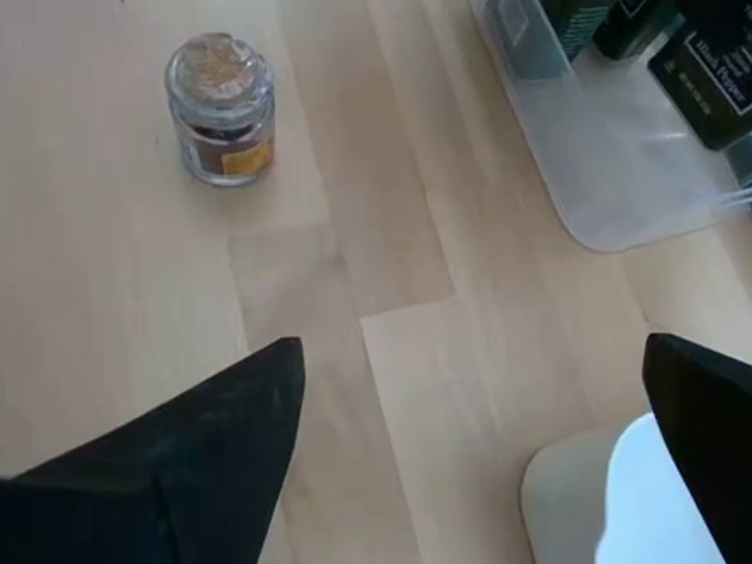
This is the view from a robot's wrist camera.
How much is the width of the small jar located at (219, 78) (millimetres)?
approximately 38 mm
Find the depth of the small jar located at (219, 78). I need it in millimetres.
approximately 199 mm
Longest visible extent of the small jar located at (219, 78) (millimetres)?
approximately 63 mm
